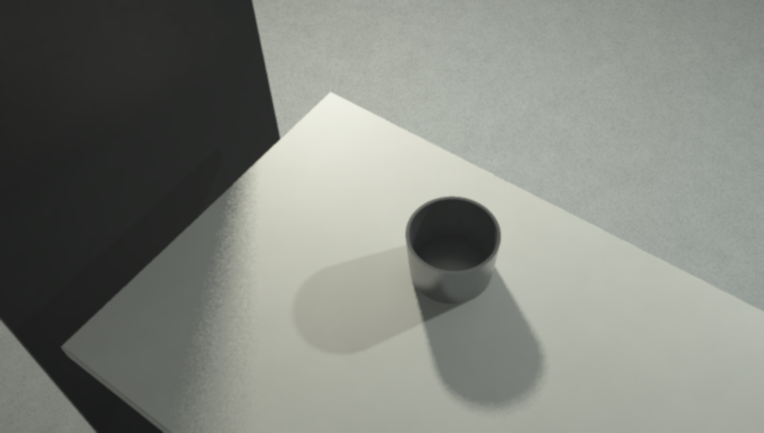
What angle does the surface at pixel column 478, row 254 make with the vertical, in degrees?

89

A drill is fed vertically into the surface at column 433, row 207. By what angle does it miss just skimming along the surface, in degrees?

4

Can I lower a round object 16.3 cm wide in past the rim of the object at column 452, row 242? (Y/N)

N.

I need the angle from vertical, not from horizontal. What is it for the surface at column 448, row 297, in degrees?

4

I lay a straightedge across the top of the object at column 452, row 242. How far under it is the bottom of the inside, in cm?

7.6

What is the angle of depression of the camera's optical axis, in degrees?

53

